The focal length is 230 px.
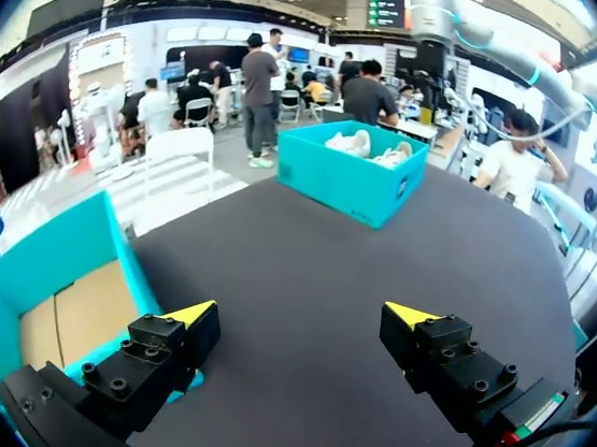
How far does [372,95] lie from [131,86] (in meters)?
5.748

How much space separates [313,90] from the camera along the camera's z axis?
4842 millimetres

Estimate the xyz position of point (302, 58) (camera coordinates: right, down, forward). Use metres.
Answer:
(0.116, -5.225, 5.839)

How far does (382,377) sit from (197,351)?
0.804ft

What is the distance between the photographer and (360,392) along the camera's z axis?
207 millimetres

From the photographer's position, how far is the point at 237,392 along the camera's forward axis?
0.201 m

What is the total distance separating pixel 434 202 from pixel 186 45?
6.778m

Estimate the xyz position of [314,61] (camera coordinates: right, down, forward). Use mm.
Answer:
(505, -5244, 6019)

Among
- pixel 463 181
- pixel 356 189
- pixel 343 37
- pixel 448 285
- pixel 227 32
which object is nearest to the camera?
pixel 448 285

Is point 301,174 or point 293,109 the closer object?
point 301,174

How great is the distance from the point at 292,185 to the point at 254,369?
0.444m

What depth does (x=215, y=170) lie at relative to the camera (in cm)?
256.2

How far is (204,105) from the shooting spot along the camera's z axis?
131.01 inches

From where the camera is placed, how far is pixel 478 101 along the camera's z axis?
2.056 meters

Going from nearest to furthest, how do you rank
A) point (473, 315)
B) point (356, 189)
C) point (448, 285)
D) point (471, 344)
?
point (471, 344) → point (473, 315) → point (448, 285) → point (356, 189)

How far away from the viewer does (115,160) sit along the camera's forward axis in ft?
9.341

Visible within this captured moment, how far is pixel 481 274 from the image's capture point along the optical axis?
0.357 meters

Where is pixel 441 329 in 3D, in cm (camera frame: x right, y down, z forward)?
(5.2, 3.9, 6.4)

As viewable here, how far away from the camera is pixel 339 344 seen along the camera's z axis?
26.3cm

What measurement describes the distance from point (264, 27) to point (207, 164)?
228.26 inches

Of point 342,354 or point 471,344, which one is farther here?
point 342,354

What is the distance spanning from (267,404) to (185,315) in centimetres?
19.5
